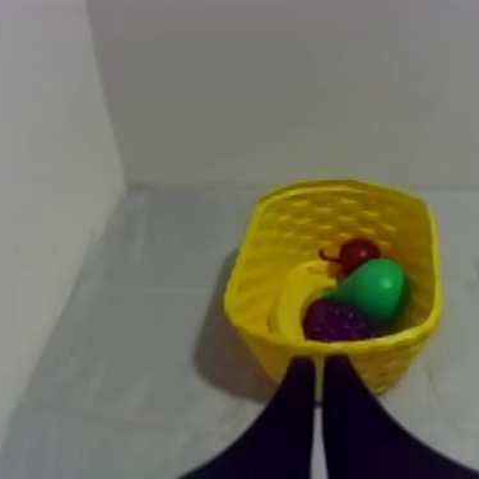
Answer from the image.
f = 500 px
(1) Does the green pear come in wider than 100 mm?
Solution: No
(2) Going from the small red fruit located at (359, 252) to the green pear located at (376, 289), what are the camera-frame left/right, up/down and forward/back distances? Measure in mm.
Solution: Right by 9 mm, then down by 36 mm, then back by 73 mm
